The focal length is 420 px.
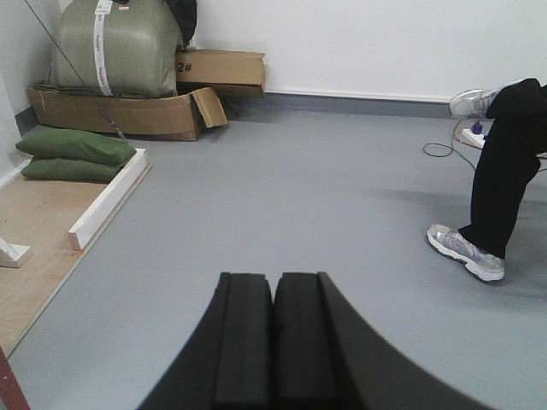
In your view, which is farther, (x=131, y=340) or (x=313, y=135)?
(x=313, y=135)

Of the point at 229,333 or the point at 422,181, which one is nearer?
the point at 229,333

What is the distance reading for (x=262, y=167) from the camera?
2100 mm

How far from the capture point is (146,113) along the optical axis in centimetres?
222.3

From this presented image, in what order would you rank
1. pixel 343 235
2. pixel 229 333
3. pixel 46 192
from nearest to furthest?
pixel 229 333, pixel 343 235, pixel 46 192

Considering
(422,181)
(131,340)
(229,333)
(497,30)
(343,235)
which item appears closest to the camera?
(229,333)

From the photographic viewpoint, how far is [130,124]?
2.282 metres

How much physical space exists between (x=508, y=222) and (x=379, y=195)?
23.15 inches

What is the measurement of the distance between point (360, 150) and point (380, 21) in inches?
30.26

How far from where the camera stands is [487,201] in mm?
1438

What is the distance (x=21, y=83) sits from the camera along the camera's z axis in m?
2.334

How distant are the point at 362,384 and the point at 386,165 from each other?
84.55 inches

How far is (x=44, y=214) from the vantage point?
1.695 metres

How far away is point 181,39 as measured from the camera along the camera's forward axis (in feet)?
7.933

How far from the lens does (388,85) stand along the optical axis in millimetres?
2620

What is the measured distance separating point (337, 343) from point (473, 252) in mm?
1517

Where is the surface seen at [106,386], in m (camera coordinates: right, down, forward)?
(-0.423, 0.497, 1.087)

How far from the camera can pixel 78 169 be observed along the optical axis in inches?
73.76

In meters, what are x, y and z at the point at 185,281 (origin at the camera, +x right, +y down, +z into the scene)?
(-0.289, 0.300, 1.412)

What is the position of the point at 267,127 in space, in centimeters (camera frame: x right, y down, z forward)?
(-3.5, -38.1, 252.3)

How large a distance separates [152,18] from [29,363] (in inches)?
66.84

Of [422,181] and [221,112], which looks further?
[221,112]

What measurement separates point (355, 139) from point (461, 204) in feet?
2.432
